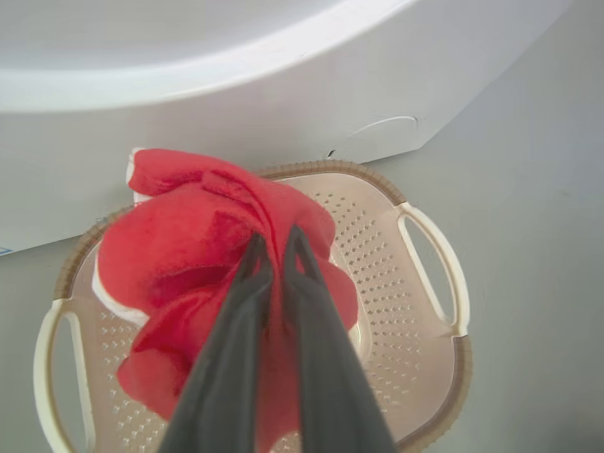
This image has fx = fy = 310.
Which is nearer in depth, the basket at (x=380, y=251) or the spot at pixel (x=112, y=63)? Tell me briefly. The spot at pixel (x=112, y=63) is closer.
dist the spot at pixel (x=102, y=128) to the basket at (x=380, y=251)? Tell me briefly. roughly 10.4 inches
how far behind the spot at pixel (x=102, y=128), depth-wise, is the spot at pixel (x=89, y=253)? Tell me briefly. Looks like 1.7 inches.
